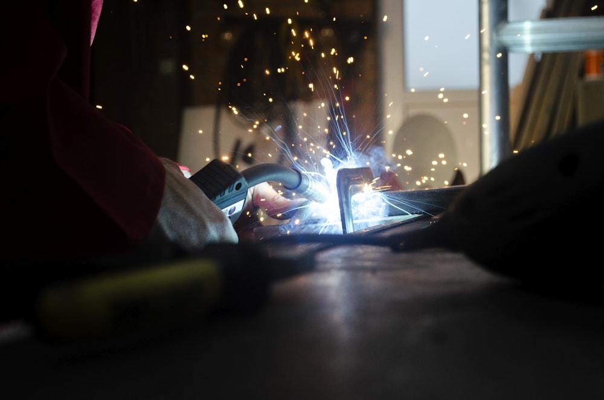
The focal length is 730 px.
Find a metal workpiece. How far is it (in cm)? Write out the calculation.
Position in the image: (348, 189)
Edges: (342, 232), (356, 168)
Size in the image = √((356 - 342)² + (232 - 168)²) = 66 px
Actual size ≈ 9.0 cm
Depth = focal length · actual size / size in the image = 730 · 9.0 / 66 = 99.5 cm
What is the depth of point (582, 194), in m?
0.52
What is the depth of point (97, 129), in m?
0.73
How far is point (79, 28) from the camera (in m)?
0.77
